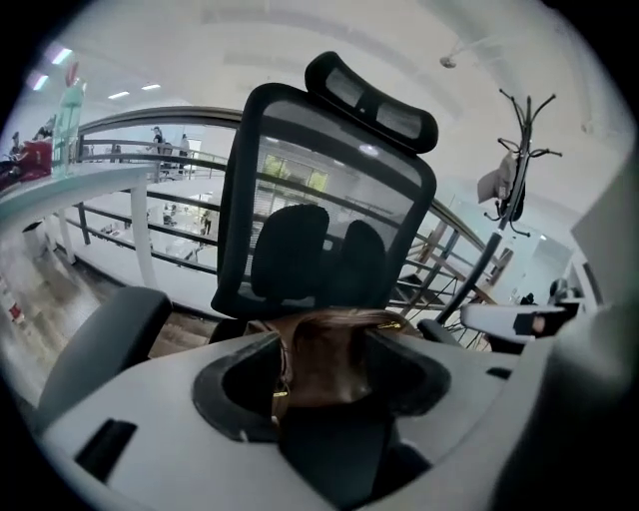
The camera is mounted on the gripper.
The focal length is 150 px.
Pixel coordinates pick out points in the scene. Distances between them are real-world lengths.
I'm wondering how far point <262, 242> is from point <318, 181>. Tell me briefly. About 16.5 cm apart.
point <318, 181> vs point <238, 202>, which is further away
Tell me briefly. The more distant is point <318, 181>.
Is point <319, 238> less than 70 cm away from where the picture was taken? True or false? True
In terms of depth, which comes first from the camera: point <345, 201> or point <459, 239>? Tell me briefly. Point <345, 201> is closest.
Report the point-to-point distance between point <238, 202> and point <345, 201>. Tell me briefly. It comes to 21.7 cm.
How far into the scene is point <262, 242>, counting from the camera? Tell me briefly. The depth is 27.9 cm.
